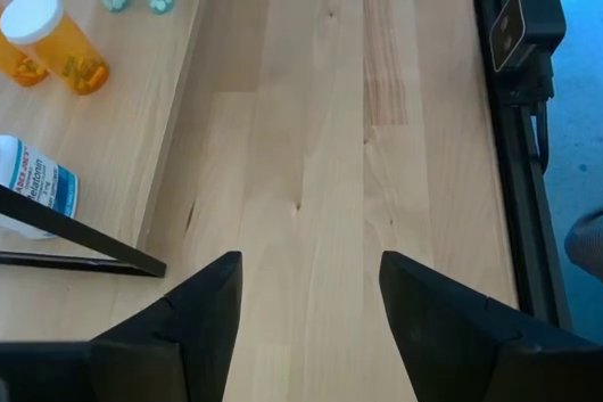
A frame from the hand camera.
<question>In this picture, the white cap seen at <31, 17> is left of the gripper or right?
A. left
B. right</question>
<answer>A</answer>
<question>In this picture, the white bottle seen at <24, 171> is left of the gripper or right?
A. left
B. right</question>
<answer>A</answer>
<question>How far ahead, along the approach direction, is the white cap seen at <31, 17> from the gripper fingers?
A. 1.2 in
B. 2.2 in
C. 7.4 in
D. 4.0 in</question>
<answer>C</answer>
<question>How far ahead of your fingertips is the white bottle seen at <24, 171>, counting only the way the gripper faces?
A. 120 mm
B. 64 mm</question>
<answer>A</answer>
